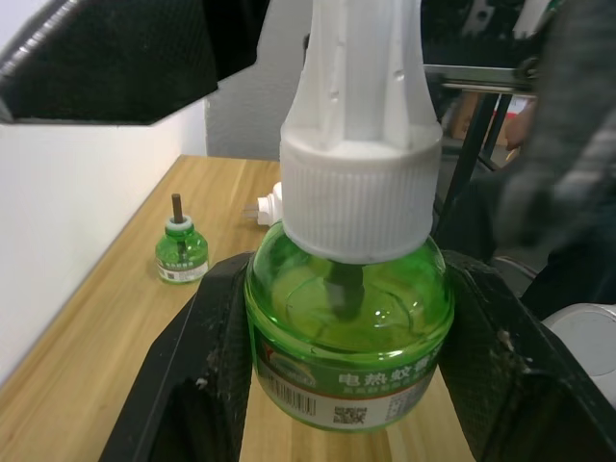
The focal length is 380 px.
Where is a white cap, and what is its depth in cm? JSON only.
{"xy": [360, 146], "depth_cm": 5.6}
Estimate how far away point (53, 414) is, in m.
0.236
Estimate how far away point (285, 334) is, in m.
0.066
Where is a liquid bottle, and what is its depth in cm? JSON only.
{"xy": [369, 271], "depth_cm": 6.4}
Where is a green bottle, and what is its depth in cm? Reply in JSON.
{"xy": [183, 262], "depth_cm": 33.9}
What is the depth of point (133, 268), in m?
0.355
